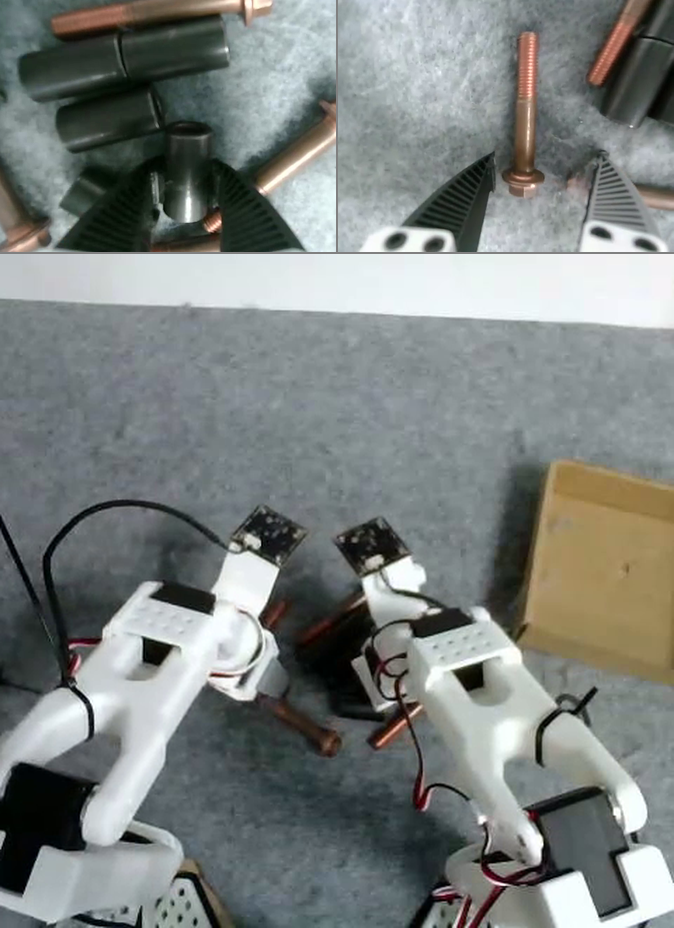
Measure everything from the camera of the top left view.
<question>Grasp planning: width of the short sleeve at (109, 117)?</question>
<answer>16 mm</answer>
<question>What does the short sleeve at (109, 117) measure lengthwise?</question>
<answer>34 mm</answer>
